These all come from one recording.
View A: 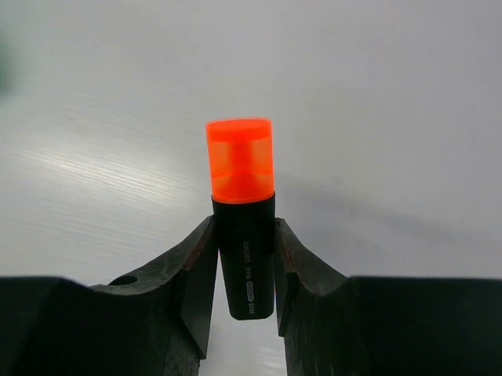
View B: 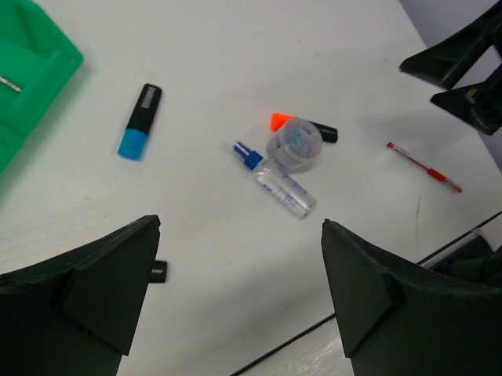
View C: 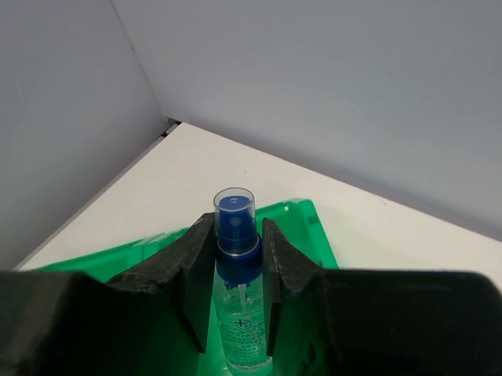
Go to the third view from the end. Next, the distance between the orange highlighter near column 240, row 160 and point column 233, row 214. Just about 23 millimetres.
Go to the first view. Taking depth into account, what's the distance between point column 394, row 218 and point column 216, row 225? The distance is about 242 millimetres.
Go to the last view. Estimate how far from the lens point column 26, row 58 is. Close to 300 millimetres.
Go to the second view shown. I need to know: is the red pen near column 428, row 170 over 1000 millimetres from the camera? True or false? false
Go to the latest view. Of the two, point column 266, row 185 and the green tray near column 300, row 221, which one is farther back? My answer is point column 266, row 185.
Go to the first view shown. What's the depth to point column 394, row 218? 316 millimetres from the camera.
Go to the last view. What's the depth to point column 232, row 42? Maybe 284 millimetres.
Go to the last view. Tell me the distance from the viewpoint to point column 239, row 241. It's 122 millimetres away.
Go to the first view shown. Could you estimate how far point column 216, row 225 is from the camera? 134 millimetres, roughly.
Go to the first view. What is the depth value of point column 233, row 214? The depth is 129 millimetres.
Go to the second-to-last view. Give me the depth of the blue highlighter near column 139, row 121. The depth is 372 millimetres.
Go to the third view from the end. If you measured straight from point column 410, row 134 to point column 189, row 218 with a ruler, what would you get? Somewhere around 243 millimetres.
